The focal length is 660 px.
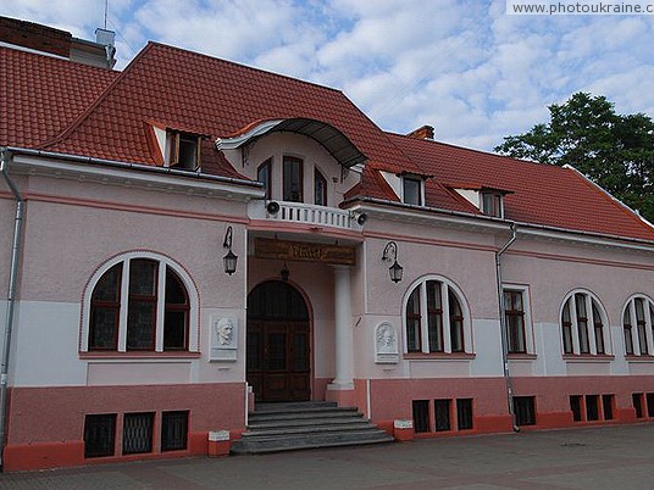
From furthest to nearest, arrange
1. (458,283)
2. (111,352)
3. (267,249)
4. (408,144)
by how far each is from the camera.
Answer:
(408,144)
(458,283)
(267,249)
(111,352)

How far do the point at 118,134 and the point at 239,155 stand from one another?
8.89 feet

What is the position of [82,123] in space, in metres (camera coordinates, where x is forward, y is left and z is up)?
(13.77, 5.17, 2.56)

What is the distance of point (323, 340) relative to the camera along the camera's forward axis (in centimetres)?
1674

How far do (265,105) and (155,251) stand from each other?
627 cm

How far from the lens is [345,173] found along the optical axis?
16.6 m

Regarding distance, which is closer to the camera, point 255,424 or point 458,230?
point 255,424

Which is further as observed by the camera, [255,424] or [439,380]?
[439,380]

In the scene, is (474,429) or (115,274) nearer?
(115,274)

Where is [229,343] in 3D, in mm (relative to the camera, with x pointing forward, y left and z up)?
(13565, 2012, -2036)

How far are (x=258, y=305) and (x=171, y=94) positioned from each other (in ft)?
18.6

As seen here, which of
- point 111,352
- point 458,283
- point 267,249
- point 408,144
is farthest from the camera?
point 408,144

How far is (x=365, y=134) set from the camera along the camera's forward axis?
63.0 ft

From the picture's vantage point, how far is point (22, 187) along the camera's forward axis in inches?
482

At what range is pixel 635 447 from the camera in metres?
14.4

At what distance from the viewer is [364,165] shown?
1728 centimetres

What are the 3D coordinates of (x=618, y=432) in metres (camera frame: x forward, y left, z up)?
(17.67, -7.79, -5.01)

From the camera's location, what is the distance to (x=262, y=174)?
15.7m

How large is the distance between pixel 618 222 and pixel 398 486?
652 inches

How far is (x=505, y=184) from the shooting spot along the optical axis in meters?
22.2

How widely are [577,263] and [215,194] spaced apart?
39.1 ft

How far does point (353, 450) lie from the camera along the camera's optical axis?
13690 mm

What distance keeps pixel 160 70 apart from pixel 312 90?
16.2 feet
